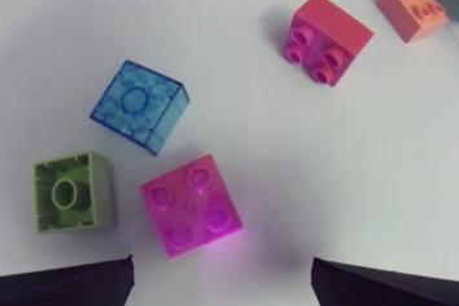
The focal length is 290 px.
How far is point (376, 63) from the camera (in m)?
0.132
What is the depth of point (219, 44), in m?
0.135
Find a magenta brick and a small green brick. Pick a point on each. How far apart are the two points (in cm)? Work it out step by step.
Magenta brick: pixel (190, 207), depth ~ 10.9 cm
Small green brick: pixel (73, 178), depth ~ 11.8 cm
Gap across the image ~ 5.6 cm
Depth gap = 11.8 - 10.9 = 0.9 cm
Straight-line distance = sqrt(gap across the image**2 + depth gap**2) = sqrt(5.6**2 + 0.9**2) = 5.7 cm
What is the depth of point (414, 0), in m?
0.115
